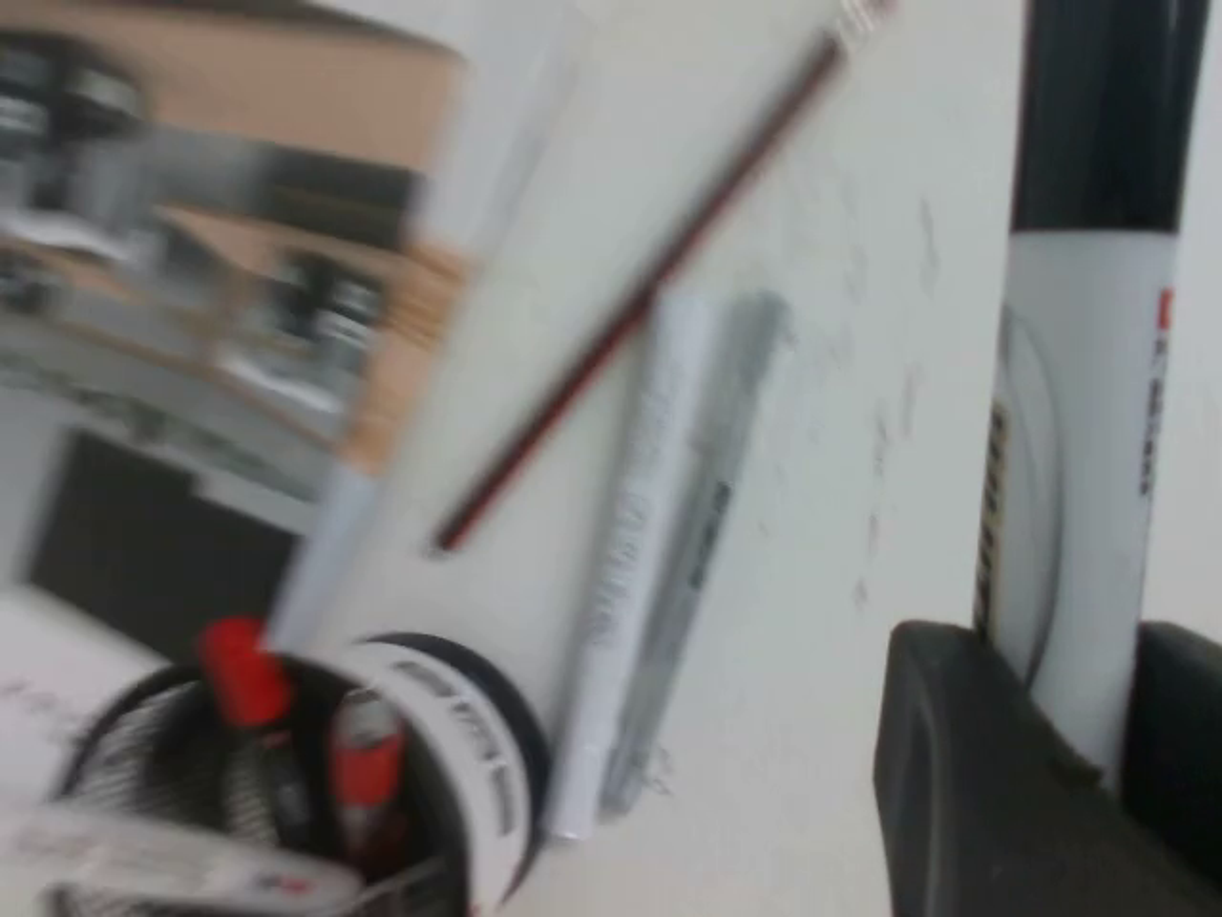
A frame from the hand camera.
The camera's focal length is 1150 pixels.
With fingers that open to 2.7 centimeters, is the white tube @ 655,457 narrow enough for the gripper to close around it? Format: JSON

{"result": true}

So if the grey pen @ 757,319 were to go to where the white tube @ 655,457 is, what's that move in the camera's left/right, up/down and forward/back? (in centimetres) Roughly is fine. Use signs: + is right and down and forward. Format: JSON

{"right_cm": -3, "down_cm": 4, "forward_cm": 0}

